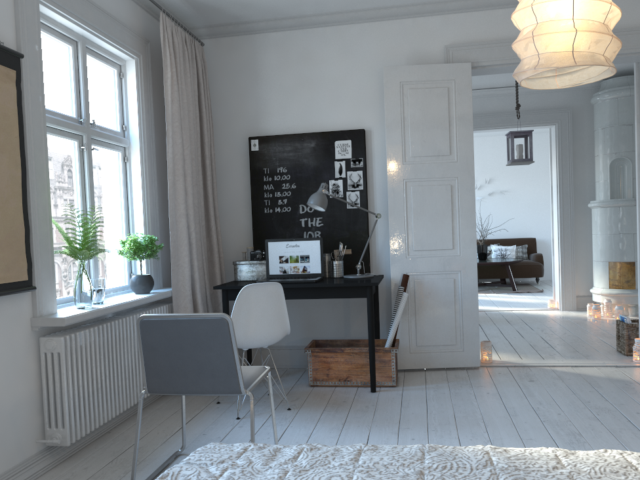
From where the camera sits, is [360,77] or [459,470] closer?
[459,470]

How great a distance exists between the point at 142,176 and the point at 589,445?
319 cm

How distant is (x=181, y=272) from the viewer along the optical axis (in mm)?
4087

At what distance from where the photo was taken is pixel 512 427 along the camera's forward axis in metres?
3.17

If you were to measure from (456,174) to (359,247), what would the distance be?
36.7 inches

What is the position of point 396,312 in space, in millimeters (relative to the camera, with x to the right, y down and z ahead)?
(566, 537, 4301)

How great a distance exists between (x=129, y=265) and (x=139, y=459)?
1.50m

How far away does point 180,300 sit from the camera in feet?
13.4

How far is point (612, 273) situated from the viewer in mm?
6709

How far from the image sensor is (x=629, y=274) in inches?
260

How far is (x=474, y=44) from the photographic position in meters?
4.47

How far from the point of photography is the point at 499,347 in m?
5.29

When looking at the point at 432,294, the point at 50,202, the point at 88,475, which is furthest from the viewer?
the point at 432,294

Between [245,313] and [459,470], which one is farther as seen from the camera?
[245,313]

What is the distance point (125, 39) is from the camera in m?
3.86

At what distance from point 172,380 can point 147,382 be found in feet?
0.38

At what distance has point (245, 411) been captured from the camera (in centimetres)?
364

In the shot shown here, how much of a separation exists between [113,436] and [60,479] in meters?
0.57

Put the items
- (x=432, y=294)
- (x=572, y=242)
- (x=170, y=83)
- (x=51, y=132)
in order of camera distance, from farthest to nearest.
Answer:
(x=572, y=242) → (x=432, y=294) → (x=170, y=83) → (x=51, y=132)

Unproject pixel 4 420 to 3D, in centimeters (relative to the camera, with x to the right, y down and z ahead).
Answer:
(-143, 82, 261)

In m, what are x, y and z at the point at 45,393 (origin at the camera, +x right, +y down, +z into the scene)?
(-1.36, 0.76, 2.85)

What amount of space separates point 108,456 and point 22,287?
977 mm

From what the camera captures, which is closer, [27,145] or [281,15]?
[27,145]
